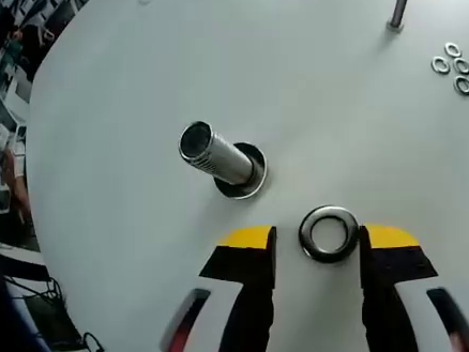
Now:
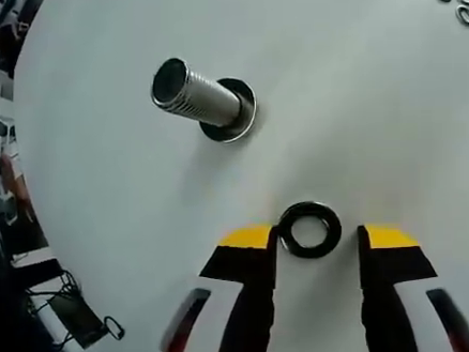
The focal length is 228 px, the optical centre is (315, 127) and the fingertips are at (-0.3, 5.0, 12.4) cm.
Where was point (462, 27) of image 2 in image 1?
[459, 97]
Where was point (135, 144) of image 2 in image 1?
[148, 183]
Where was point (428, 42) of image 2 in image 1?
[427, 114]
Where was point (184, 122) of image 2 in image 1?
[201, 173]
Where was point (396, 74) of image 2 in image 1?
[396, 145]
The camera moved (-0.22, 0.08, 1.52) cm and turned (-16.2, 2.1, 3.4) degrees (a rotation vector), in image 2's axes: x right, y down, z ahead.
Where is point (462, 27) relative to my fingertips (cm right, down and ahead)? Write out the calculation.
Same point in image 1: (459, 97)
Lens distortion: too large to triangulate
Depth by eye ≈ 13.8 cm
Right of the camera ≈ 11.4 cm
Down from the camera ≈ -7.8 cm
From the fingertips = (right, down, depth) - fingertips = (11.4, -7.8, 13.8) - (-0.3, 5.0, 12.4) = (11.7, -12.8, 1.4) cm
Between the fingers? no
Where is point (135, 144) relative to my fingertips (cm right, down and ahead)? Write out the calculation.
Same point in image 1: (148, 183)
Lens distortion: too large to triangulate
Depth by eye ≈ 13.0 cm
Right of the camera ≈ -13.5 cm
Down from the camera ≈ 1.3 cm
From the fingertips = (right, down, depth) - fingertips = (-13.5, 1.3, 13.0) - (-0.3, 5.0, 12.4) = (-13.2, -3.7, 0.6) cm
Between the fingers? no
